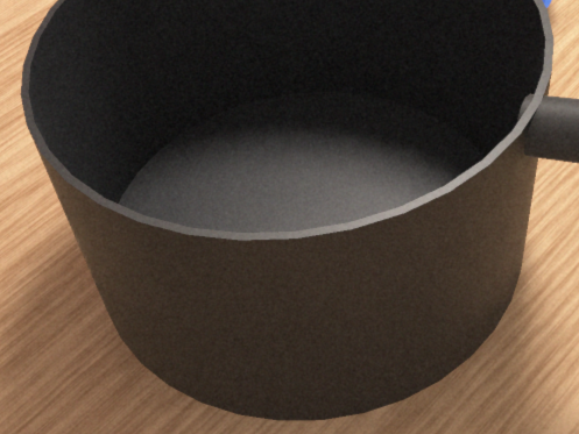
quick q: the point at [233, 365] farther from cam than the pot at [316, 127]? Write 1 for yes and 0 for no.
0

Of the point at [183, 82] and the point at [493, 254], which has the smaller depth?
the point at [493, 254]

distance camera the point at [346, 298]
340 mm

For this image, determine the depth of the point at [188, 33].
478 mm

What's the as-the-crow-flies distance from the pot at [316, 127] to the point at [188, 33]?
80 mm

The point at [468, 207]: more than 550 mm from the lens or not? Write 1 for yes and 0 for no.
0

